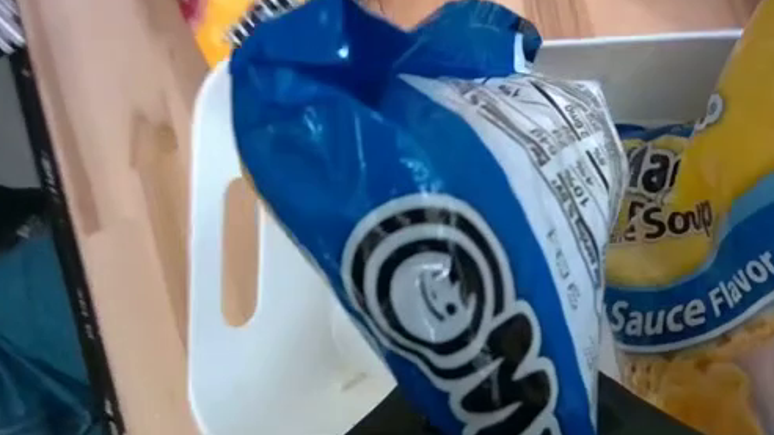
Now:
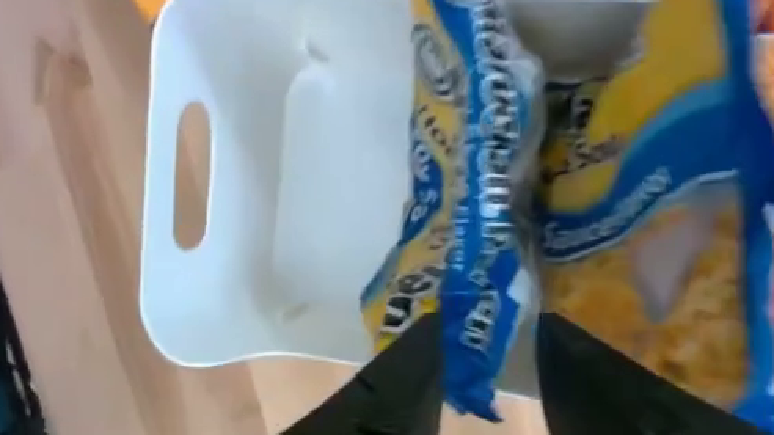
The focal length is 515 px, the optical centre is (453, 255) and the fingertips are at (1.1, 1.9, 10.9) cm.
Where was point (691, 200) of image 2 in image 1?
out of view
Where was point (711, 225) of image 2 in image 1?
out of view
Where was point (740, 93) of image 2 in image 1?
out of view
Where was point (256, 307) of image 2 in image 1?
[315, 377]
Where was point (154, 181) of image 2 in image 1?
[199, 264]
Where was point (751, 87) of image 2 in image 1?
out of view
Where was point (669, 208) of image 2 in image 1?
out of view
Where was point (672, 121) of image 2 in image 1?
out of view
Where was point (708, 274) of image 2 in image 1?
out of view
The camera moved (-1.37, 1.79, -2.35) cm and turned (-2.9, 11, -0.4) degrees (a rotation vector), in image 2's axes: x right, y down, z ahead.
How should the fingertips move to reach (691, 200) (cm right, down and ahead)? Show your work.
Match in image 1: out of view, so can't triangulate
Depth by eye ≈ 12.3 cm
Right of the camera = (x - centre x) × depth / focal length = (691 - 453) × 12.3 / 515 = 5.7 cm
Down from the camera = (y - centre y) × depth / focal length = (200 - 255) × 12.3 / 515 = -1.3 cm
From the fingertips = (right, down, depth) - fingertips = (5.7, -1.3, 12.3) - (1.1, 1.9, 10.9) = (4.6, -3.2, 1.4) cm
Between the fingers? no
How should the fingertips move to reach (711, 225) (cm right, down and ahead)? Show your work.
Match in image 1: out of view, so can't triangulate
Depth by eye ≈ 12.0 cm
Right of the camera = (x - centre x) × depth / focal length = (711 - 453) × 12.0 / 515 = 6.0 cm
Down from the camera = (y - centre y) × depth / focal length = (225 - 255) × 12.0 / 515 = -0.7 cm
From the fingertips = (right, down, depth) - fingertips = (6.0, -0.7, 12.0) - (1.1, 1.9, 10.9) = (4.9, -2.6, 1.1) cm
Between the fingers? no
